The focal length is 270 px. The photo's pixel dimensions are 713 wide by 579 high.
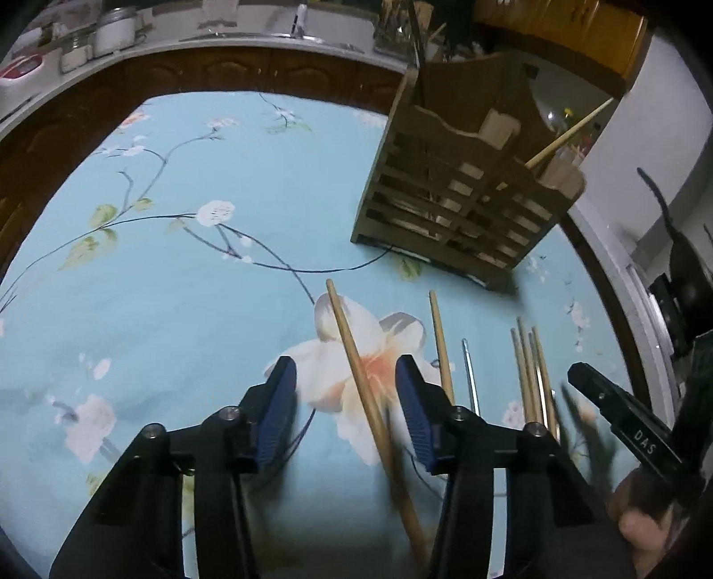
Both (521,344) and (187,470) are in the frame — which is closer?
(187,470)

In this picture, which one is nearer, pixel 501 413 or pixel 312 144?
pixel 501 413

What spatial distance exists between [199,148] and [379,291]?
246mm

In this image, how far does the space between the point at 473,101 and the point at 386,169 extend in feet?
0.33

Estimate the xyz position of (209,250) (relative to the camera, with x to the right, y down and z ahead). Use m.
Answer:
(-0.094, -0.030, 0.176)

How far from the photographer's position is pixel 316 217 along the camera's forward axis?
0.723 feet

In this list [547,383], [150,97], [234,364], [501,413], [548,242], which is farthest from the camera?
[150,97]

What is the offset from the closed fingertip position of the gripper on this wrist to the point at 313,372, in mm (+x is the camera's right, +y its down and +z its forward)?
(-17, 10, 19)

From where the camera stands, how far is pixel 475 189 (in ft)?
0.53

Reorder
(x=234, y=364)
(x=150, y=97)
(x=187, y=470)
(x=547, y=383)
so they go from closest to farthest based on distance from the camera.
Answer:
(x=187, y=470) < (x=234, y=364) < (x=547, y=383) < (x=150, y=97)

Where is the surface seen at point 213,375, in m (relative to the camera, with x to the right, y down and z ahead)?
(-0.070, 0.045, 0.132)

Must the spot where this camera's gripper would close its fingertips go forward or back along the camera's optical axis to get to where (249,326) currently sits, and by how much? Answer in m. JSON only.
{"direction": "forward", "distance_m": 0.024}

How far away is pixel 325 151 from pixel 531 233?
0.23 metres

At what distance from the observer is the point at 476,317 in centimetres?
20.7

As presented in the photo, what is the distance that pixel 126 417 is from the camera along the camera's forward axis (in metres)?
0.10

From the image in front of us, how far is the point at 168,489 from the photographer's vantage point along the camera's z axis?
0.167 ft

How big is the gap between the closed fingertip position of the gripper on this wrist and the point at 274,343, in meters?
0.05

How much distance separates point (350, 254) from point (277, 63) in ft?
3.55

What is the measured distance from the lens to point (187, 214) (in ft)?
0.62

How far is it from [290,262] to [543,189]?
7.35 inches

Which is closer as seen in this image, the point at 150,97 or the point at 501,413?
the point at 501,413

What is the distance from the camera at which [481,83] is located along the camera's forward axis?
143mm

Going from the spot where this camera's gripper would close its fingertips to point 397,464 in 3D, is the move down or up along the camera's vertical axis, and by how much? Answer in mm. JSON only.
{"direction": "down", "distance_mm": 61}

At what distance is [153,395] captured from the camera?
115mm

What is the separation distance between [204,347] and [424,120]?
7.09 inches

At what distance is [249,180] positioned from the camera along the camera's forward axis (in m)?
0.23

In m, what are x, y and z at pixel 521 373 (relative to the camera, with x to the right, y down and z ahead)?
(0.147, 0.067, 0.186)
